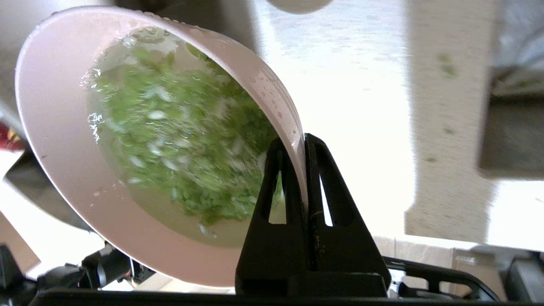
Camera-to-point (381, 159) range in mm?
353 mm
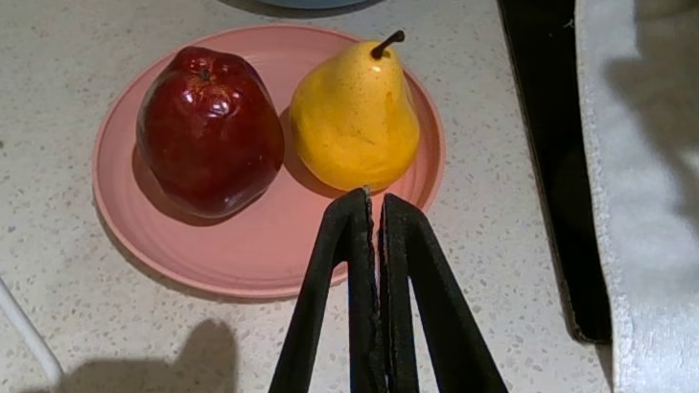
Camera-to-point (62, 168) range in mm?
375 mm
